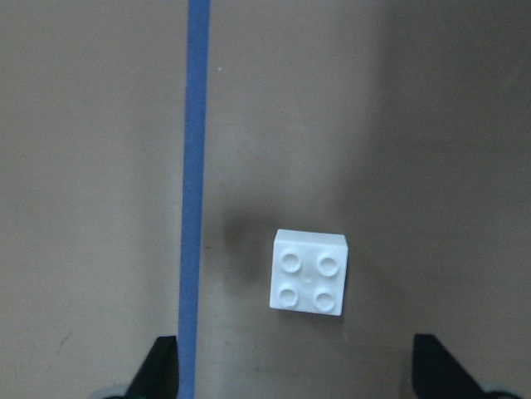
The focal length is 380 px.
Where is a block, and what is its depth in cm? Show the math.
Location: (309, 270)
Edges: (305, 311), (312, 233)
Size in pixels = sqrt((312 - 305)^2 + (311 - 233)^2) = 78 px
Actual size: about 3.5 cm
Depth = focal length * actual size / size in pixels = 380 * 3.5 / 78 = 17.1 cm
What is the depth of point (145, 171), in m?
0.189
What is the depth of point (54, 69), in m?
0.184
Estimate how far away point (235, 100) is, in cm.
17.7
